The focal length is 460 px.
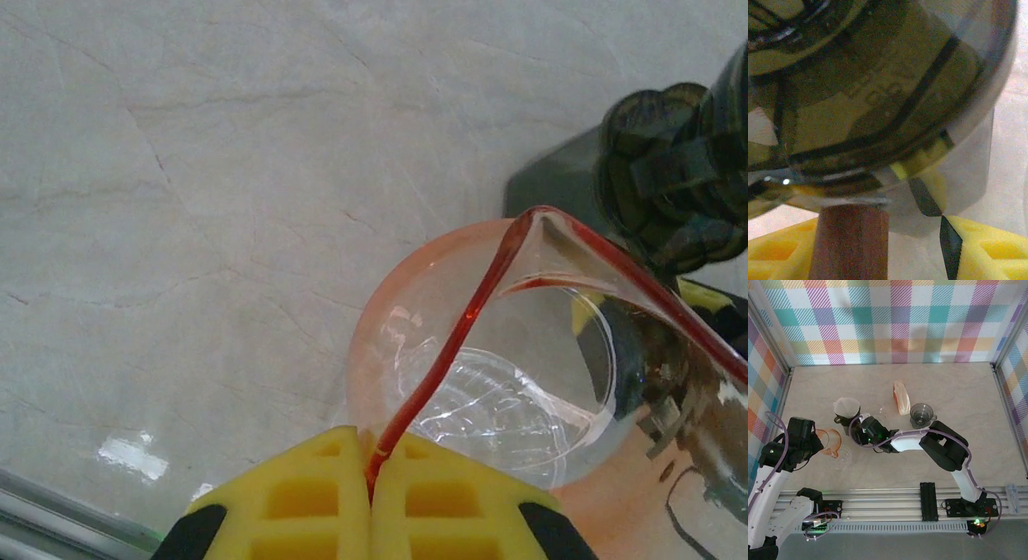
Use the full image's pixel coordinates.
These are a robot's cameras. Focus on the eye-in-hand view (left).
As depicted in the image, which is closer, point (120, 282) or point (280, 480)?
point (280, 480)

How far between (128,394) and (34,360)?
0.051 m

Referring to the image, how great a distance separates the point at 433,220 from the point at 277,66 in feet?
0.452

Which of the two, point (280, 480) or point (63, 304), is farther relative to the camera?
point (63, 304)

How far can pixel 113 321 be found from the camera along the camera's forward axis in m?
0.254

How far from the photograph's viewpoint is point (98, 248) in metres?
0.255

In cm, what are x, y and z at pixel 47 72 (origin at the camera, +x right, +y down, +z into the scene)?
(-18.0, -11.9, 25.6)

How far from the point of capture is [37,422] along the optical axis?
242 millimetres

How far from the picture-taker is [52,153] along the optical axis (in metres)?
0.253

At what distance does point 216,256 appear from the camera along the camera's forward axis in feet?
0.881

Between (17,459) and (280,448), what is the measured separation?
5.35 inches

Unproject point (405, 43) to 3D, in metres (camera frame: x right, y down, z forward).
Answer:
(0.025, -0.159, 0.305)

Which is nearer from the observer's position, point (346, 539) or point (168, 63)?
point (346, 539)

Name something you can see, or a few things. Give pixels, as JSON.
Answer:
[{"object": "orange dripper", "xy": [467, 386]}]

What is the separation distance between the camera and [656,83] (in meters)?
0.347

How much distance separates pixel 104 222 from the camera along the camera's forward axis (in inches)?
10.10

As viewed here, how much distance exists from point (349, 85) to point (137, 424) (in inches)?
9.45

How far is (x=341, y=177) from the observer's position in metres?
0.288
